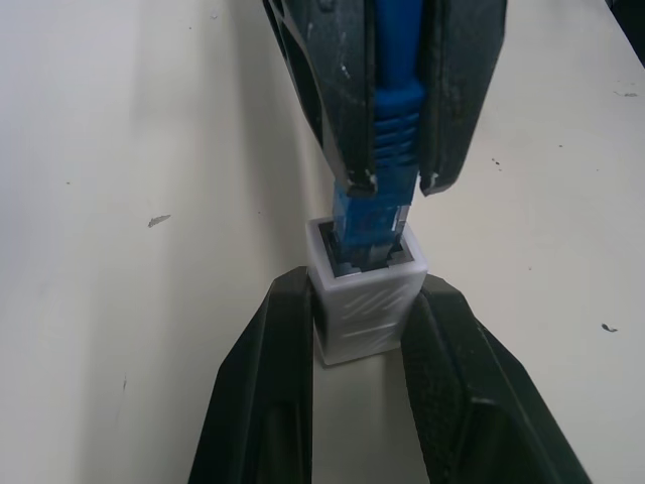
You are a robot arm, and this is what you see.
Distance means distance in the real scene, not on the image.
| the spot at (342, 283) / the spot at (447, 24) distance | 44 mm. |
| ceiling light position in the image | Not found. |
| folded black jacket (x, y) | Not in the image. |
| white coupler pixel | (365, 303) |
